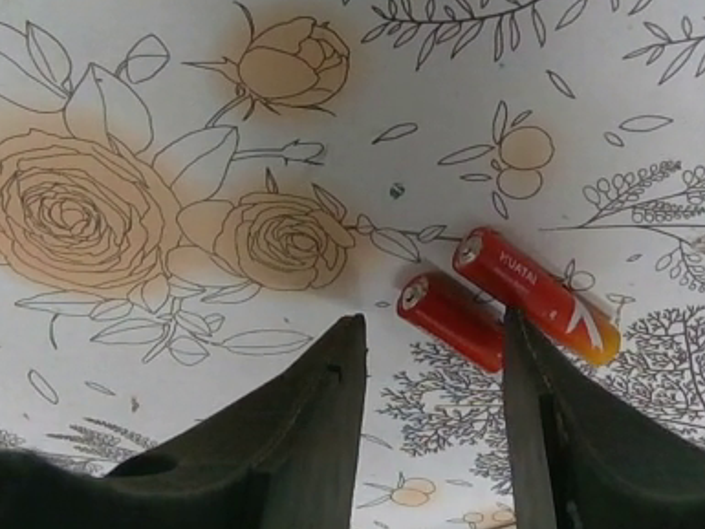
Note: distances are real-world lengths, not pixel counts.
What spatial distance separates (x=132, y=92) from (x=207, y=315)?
0.06m

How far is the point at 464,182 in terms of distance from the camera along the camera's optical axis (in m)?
0.14

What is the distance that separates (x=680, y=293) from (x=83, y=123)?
0.410 feet

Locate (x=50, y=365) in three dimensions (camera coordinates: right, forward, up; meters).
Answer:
(-0.070, 0.180, -0.023)

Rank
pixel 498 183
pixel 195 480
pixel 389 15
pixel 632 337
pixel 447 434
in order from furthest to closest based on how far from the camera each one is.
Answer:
pixel 447 434 > pixel 632 337 > pixel 498 183 > pixel 389 15 > pixel 195 480

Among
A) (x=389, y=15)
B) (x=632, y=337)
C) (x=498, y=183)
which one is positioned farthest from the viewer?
(x=632, y=337)

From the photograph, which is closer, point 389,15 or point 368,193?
point 389,15

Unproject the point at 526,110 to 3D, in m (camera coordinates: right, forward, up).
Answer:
(0.031, 0.124, 0.027)

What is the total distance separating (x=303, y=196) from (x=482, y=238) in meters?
0.04

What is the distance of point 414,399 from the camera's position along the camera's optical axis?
0.18 meters

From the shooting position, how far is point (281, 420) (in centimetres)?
9.2

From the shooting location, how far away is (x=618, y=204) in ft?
0.45

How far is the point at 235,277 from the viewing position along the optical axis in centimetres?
15.7

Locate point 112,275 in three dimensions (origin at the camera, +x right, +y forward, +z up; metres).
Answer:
(-0.050, 0.158, -0.002)

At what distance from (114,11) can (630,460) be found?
0.334 ft

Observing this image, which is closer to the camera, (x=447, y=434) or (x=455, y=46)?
(x=455, y=46)

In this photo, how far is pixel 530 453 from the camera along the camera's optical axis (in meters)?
0.10

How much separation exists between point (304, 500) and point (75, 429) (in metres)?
0.13

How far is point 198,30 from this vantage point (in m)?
0.12

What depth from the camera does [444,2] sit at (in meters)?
0.11

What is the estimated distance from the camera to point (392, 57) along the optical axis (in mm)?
120

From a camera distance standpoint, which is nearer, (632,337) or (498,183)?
(498,183)

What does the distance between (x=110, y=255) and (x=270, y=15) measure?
0.211 feet
